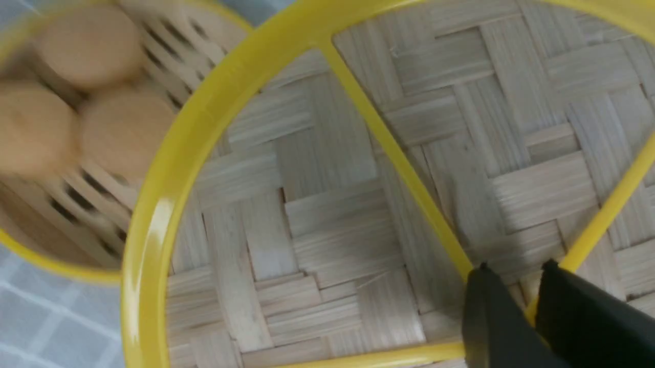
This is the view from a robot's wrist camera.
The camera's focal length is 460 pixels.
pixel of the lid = (317, 219)
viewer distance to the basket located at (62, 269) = 29.2 centimetres
